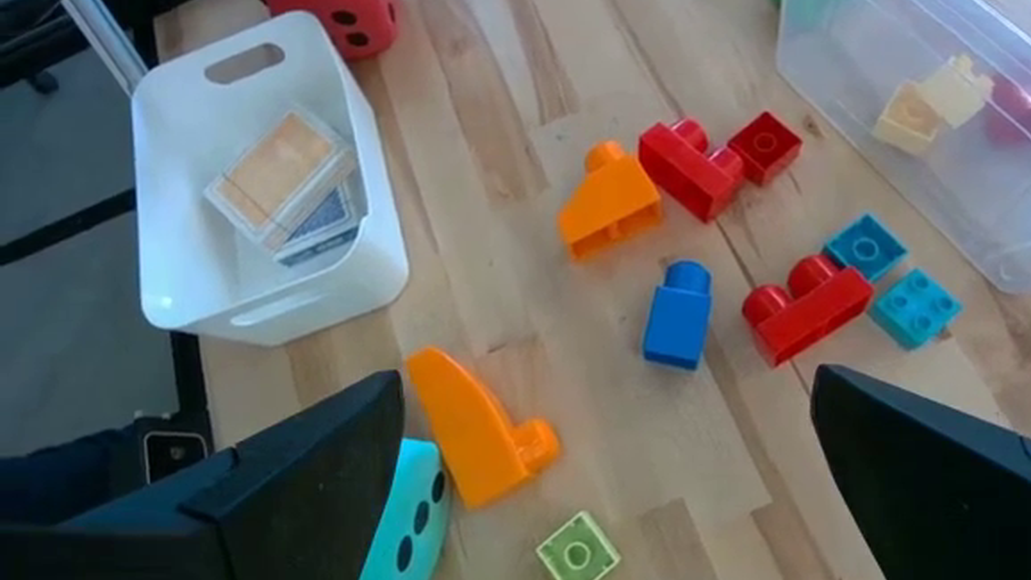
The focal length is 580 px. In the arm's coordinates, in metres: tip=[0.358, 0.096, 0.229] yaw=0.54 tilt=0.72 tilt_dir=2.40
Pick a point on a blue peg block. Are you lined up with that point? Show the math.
Blue peg block: at (862, 248)
Going straight down, the gripper lands at: (688, 468)
Gap right in the picture ≈ 0.105 m
Gap up in the picture ≈ 0.117 m
Picture right, in the arm's axes = (cos(yaw), sin(yaw)) = (cos(0.54), sin(0.54)) = (0.858, 0.514)
Picture up, in the arm's axes = (-sin(yaw), cos(yaw)) = (-0.514, 0.858)
Move = gap right · picture right + gap up · picture up = 0.105 · (0.858, 0.514) + 0.117 · (-0.514, 0.858) = (0.030, 0.154) m
Goal = tip + move = (0.358, 0.096) + (0.030, 0.154) = (0.388, 0.250) m
Distance to move = √(0.030² + 0.154²) = 0.157 m
Lined up (within 0.02 m)? 0.157 ≥ 0.02, so no
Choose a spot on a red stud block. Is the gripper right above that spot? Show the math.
Red stud block: at (700, 179)
Going straight down, the gripper lands at: (688, 468)
Gap right in the picture ≈ 0.020 m
Gap up in the picture ≈ 0.163 m
Picture right, in the arm's axes = (cos(yaw), sin(yaw)) = (cos(0.54), sin(0.54)) = (0.858, 0.514)
Picture up, in the arm's axes = (-sin(yaw), cos(yaw)) = (-0.514, 0.858)
Move = gap right · picture right + gap up · picture up = 0.020 · (0.858, 0.514) + 0.163 · (-0.514, 0.858) = (-0.067, 0.150) m
Goal = tip + move = (0.358, 0.096) + (-0.067, 0.150) = (0.291, 0.246) m
Distance to move = √((-0.067)² + 0.150²) = 0.164 m
Lined up (within 0.02 m)? 0.164 ≥ 0.02, so no
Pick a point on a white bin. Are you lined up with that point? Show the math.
White bin: at (197, 257)
Going straight down, the gripper lands at: (688, 468)
Gap right in the picture ≈ -0.307 m
Gap up in the picture ≈ 0.134 m
Picture right, in the arm's axes = (cos(yaw), sin(yaw)) = (cos(0.54), sin(0.54)) = (0.858, 0.514)
Picture up, in the arm's axes = (-sin(yaw), cos(yaw)) = (-0.514, 0.858)
Move = gap right · picture right + gap up · picture up = -0.307 · (0.858, 0.514) + 0.134 · (-0.514, 0.858) = (-0.332, -0.043) m
Goal = tip + move = (0.358, 0.096) + (-0.332, -0.043) = (0.026, 0.053) m
Distance to move = √((-0.332)² + (-0.043)²) = 0.335 m
Lined up (within 0.02 m)? 0.335 ≥ 0.02, so no
